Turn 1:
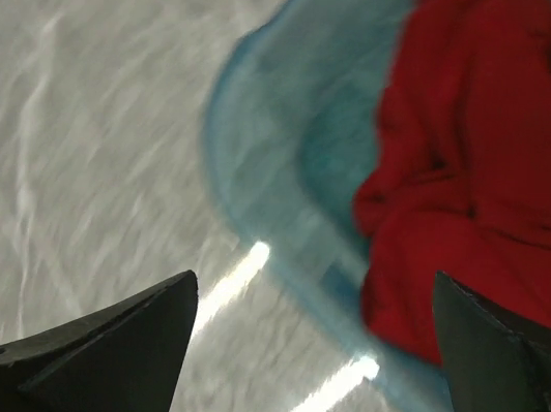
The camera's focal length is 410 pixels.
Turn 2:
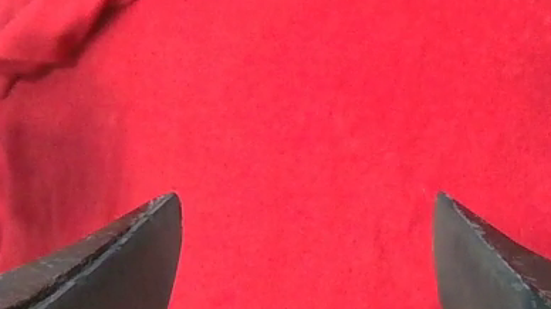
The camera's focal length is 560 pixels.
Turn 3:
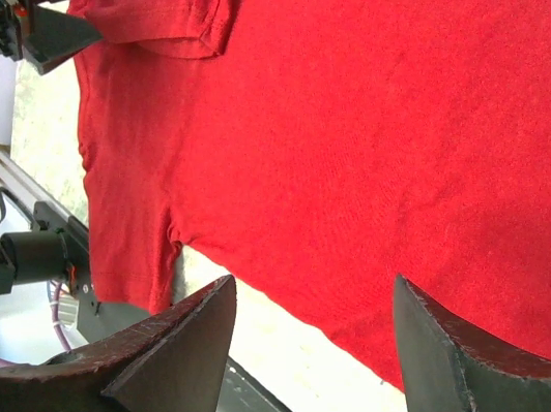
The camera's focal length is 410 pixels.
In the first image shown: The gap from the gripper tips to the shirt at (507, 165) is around 158 millimetres.
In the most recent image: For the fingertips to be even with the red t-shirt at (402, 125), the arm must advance 125 millimetres.
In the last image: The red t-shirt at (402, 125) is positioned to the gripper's right.
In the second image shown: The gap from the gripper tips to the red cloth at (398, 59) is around 168 millimetres.
